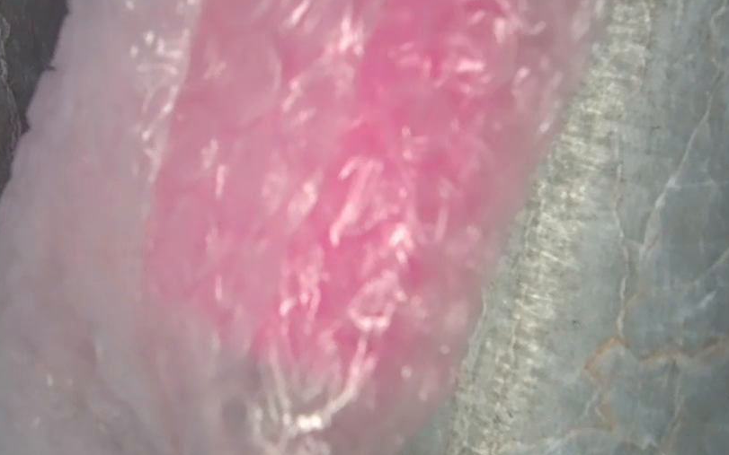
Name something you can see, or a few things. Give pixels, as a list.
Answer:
- pink goblet [325, 153]
- bubble wrap [84, 304]

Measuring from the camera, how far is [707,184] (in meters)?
0.20

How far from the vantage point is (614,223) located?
193 mm

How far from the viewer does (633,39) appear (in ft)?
0.61

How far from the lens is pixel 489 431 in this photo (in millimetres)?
197

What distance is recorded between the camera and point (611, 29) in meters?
0.19

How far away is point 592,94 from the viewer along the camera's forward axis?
0.19 m

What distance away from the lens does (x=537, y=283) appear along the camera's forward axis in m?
0.19

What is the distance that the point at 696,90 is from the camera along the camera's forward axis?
0.19 m
